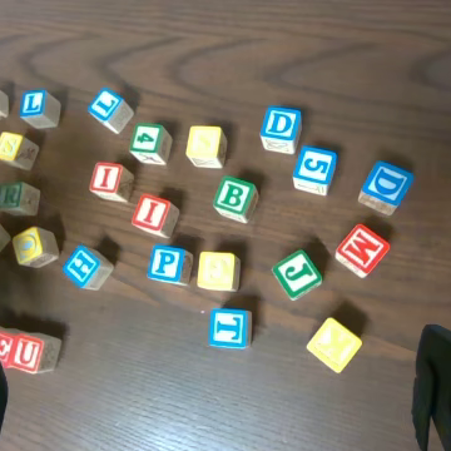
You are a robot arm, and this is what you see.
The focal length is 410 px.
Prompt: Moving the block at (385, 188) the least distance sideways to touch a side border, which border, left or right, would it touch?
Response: right

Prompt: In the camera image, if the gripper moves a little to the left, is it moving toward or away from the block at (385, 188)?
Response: away from

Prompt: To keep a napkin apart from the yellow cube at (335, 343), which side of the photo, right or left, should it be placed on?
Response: left

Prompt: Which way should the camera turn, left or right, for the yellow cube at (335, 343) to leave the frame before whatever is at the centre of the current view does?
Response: left

